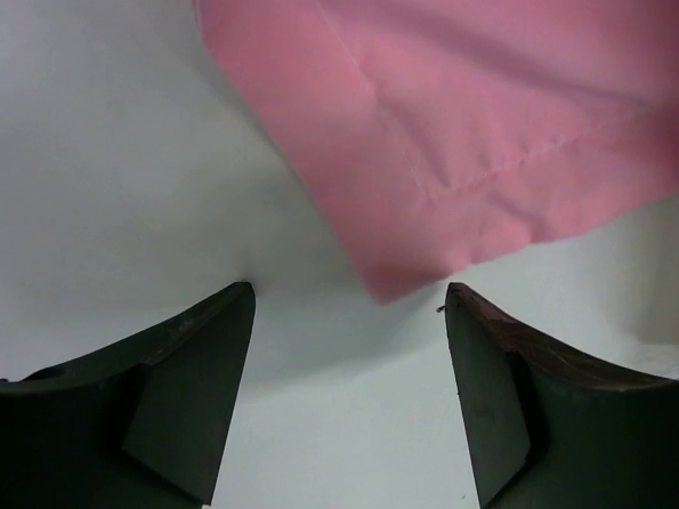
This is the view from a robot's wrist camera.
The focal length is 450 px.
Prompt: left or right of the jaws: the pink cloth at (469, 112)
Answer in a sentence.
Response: In this image, the pink cloth at (469, 112) sits on the gripper's right.

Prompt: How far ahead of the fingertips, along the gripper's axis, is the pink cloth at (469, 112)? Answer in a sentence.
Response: Along the tool axis, the pink cloth at (469, 112) sits beyond the tool tip by 24 mm.

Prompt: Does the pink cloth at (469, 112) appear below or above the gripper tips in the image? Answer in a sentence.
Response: In the image, the pink cloth at (469, 112) is above the gripper tips.

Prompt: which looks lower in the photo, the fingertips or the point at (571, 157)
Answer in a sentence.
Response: The fingertips are lower in the photo.

